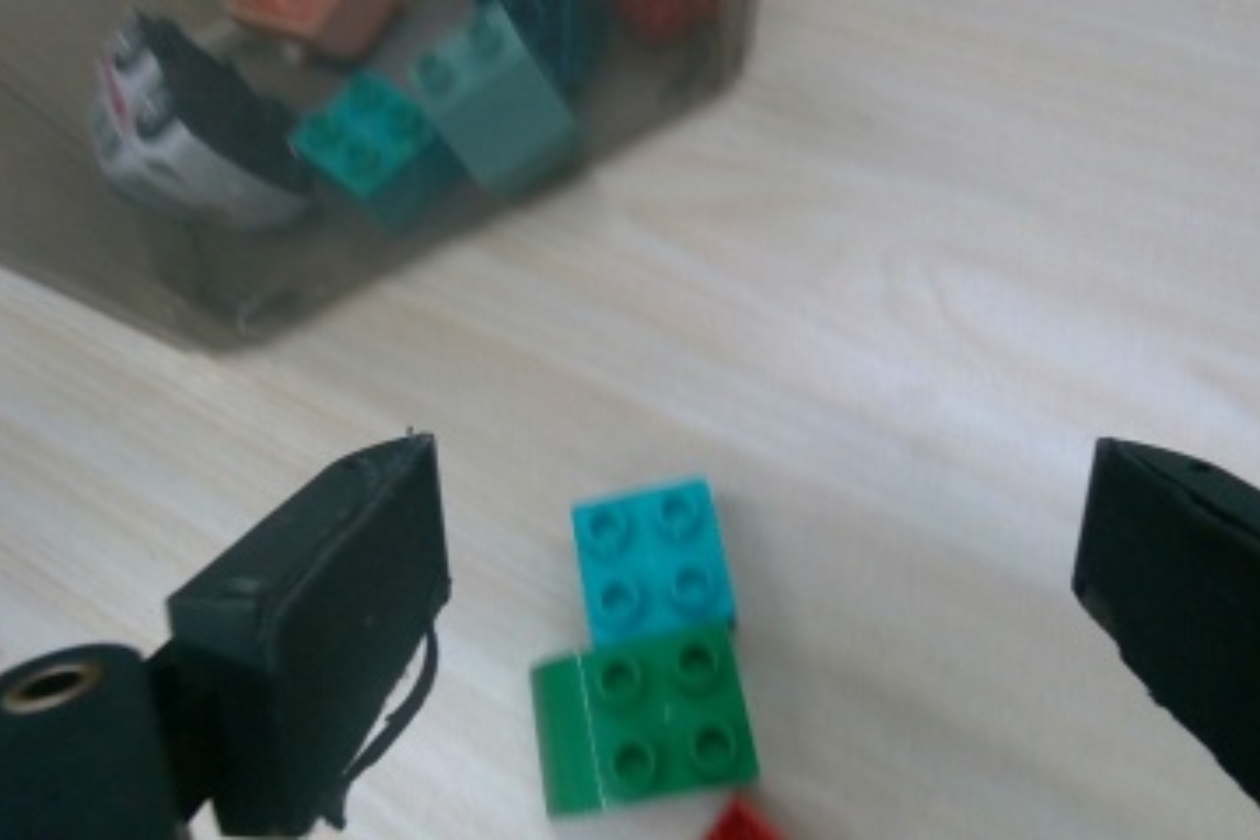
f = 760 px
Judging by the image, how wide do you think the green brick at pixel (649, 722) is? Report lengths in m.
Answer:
0.030 metres
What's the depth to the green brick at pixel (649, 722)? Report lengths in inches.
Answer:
6.0 inches
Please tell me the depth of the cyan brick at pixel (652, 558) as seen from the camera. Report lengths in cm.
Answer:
16.6 centimetres
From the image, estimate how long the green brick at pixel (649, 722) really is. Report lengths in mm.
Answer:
43 millimetres
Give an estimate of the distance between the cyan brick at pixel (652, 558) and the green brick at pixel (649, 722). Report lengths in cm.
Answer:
3.4 centimetres
